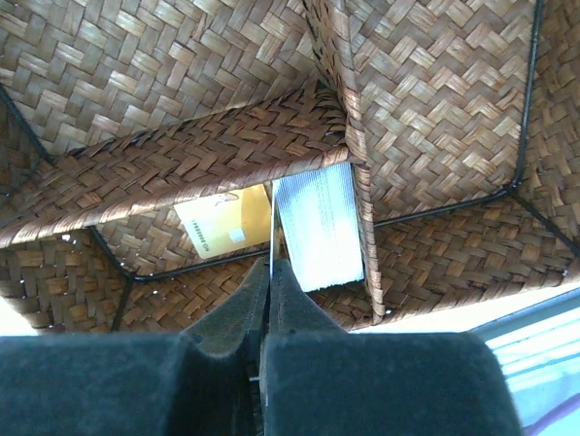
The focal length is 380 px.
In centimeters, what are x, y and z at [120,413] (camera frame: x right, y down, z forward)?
(-1.3, 1.5, 2.9)

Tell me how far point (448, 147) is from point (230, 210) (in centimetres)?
14.4

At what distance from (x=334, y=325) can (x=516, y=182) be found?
22.5 centimetres

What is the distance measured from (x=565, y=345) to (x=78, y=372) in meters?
0.419

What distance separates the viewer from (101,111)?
8.44 inches

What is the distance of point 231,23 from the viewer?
187 mm

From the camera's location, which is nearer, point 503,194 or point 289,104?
point 289,104

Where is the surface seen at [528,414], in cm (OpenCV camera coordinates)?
(25.9, 21.3, 41.0)

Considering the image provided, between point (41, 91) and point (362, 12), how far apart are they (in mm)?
178

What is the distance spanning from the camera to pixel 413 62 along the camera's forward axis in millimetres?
205

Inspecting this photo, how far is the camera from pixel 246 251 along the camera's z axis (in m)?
0.274

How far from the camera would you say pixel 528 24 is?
19.4 cm

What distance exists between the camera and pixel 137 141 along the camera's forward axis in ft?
0.716

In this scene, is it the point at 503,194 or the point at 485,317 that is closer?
the point at 503,194

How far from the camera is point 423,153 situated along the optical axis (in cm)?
23.7

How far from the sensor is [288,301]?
0.321ft

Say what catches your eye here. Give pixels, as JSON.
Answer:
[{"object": "pale grey credit card", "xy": [317, 228]}]

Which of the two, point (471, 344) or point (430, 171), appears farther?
point (430, 171)
